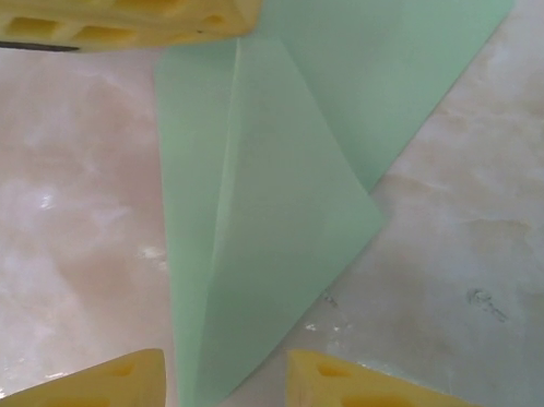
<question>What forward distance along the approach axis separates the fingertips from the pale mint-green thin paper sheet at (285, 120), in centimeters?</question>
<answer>9 cm</answer>
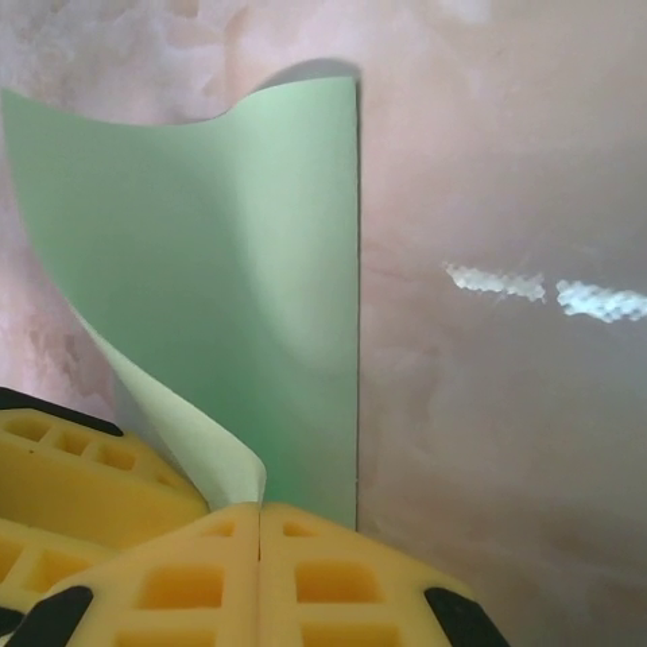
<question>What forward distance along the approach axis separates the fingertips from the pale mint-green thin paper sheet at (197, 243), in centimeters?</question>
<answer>5 cm</answer>
